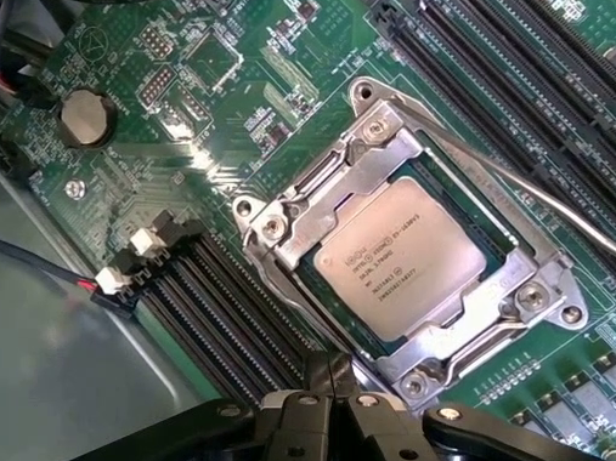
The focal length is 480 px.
Give me the depth of the round silver coin battery. Answer in m. Digits only. If something is missing from the image, reply "skip".
0.173
Locate a silver metal retention bracket and estimate the distance from the camera (m). If something is missing from the image, reply "skip".
(301, 208), 0.160 meters
What is the distance between the camera and the green motherboard at pixel (230, 74), in m? Digits only. If something is missing from the image, reply "skip".
0.164
